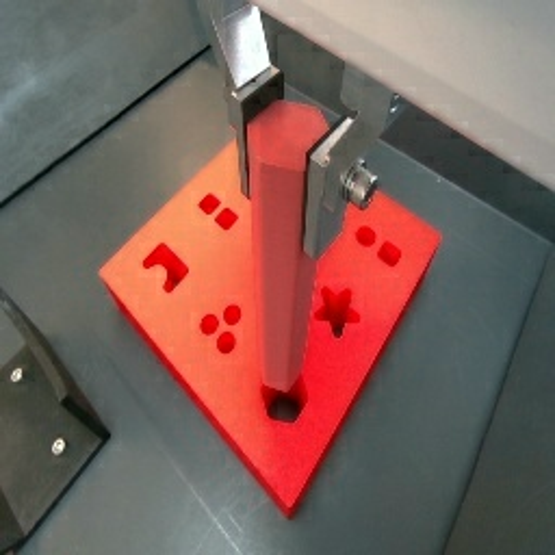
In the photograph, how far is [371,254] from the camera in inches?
12.11

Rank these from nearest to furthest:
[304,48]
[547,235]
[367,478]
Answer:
[367,478] → [547,235] → [304,48]

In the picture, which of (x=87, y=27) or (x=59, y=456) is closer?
(x=59, y=456)

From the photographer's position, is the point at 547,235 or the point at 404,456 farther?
the point at 547,235

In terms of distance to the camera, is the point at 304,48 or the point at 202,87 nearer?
the point at 304,48

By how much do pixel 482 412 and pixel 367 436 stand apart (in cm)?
10.3

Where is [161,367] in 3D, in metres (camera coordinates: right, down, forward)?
(-0.104, 0.064, 0.319)

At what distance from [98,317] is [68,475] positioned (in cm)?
11.6

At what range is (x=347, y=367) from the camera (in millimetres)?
262

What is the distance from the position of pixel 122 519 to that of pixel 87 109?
0.402m

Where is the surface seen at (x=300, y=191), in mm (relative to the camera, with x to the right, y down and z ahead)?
(10, -23, 123)

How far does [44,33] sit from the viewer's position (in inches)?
17.43

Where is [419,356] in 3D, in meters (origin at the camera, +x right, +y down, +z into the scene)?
(0.139, 0.056, 0.316)

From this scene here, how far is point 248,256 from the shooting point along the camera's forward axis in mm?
310

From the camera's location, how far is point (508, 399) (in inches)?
10.96

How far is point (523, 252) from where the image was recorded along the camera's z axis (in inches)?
14.37

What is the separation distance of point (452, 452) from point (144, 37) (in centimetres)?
56.0

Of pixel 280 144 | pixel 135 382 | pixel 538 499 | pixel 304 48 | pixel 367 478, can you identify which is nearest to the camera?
pixel 280 144

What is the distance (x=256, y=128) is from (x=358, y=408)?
0.228m

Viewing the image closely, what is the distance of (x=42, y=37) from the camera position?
44.2cm

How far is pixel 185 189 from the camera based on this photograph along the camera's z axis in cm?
35.1

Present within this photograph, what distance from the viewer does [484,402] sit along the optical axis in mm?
296

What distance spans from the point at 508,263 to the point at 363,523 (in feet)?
0.853
